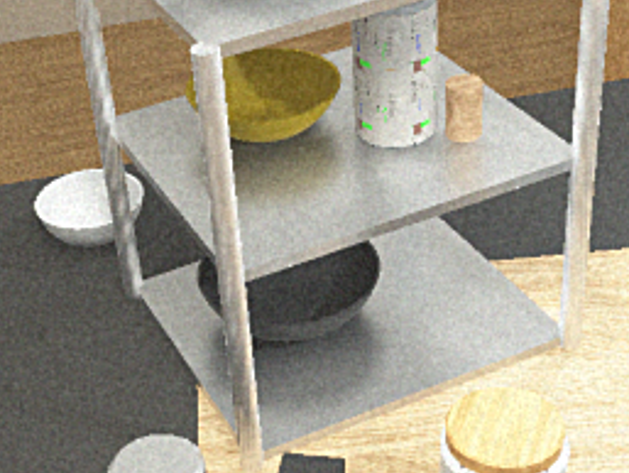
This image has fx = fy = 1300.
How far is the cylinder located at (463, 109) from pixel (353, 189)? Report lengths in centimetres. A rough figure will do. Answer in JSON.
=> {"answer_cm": 11}
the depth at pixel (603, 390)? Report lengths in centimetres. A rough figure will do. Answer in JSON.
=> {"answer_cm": 108}
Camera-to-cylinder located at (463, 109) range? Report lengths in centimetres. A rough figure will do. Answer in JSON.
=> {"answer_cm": 104}
